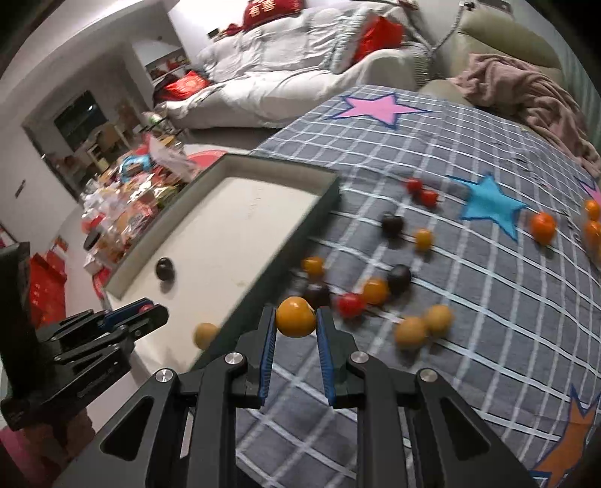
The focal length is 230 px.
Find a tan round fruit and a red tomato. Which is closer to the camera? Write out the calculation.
Tan round fruit: pixel (412, 331), depth ≈ 14.5 cm
Red tomato: pixel (351, 305), depth ≈ 17.5 cm
Compare the depths: 14.5 < 17.5
Closer to the camera: tan round fruit
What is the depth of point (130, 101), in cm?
301.1
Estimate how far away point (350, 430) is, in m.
0.13
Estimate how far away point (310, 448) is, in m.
0.13
